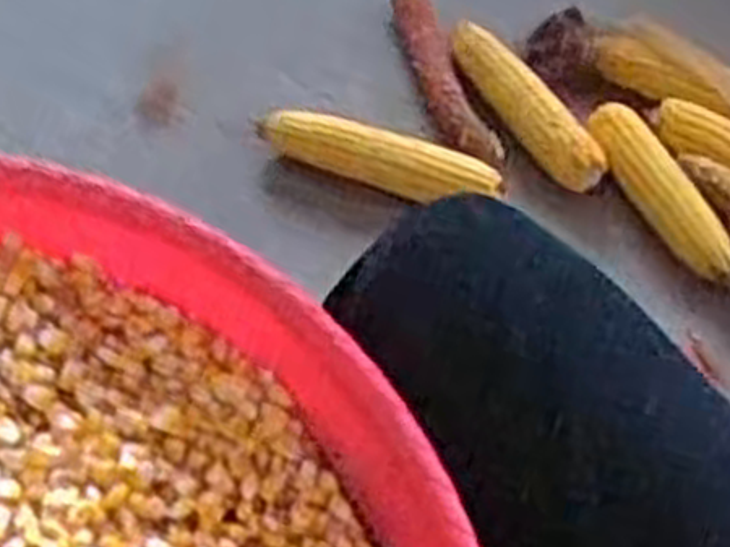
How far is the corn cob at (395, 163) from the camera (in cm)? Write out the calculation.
Edges: (263, 118), (497, 195)
Physical span ≈ 20.9 cm
Span in the image = sqrt((497 - 263)^2 + (195 - 118)^2) = 246 px
Focal length ≈ 1270 px
Depth = focal length * physical span / span in the image = 1270 * 20.9 / 246 = 107.9 cm
